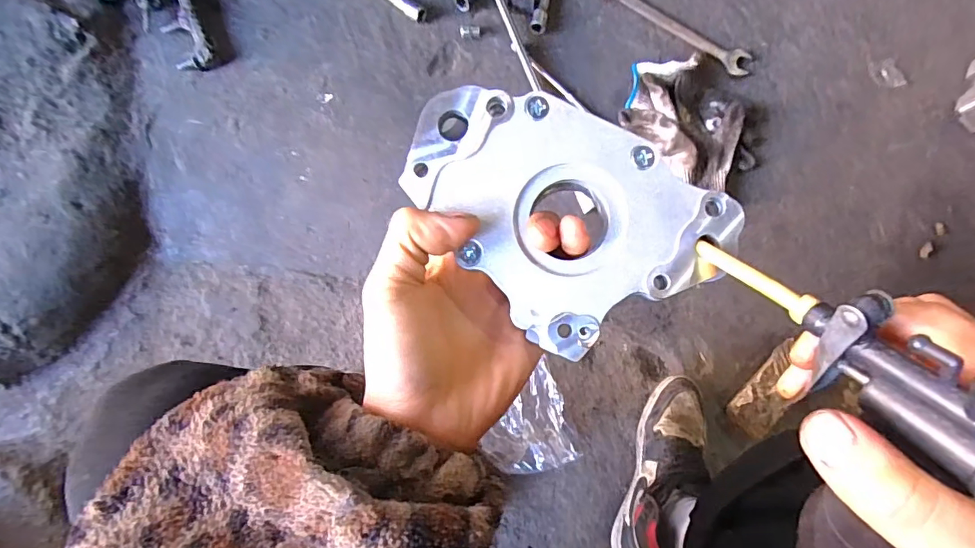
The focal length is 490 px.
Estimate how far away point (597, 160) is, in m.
0.226
